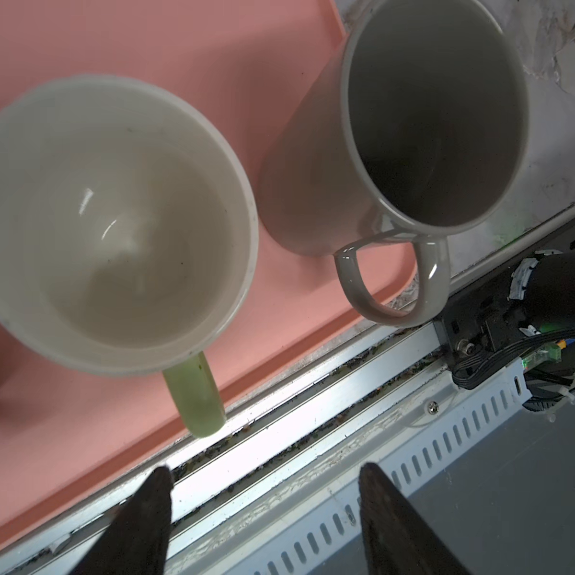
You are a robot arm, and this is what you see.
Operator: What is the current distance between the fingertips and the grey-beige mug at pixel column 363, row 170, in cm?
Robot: roughly 9.7 centimetres
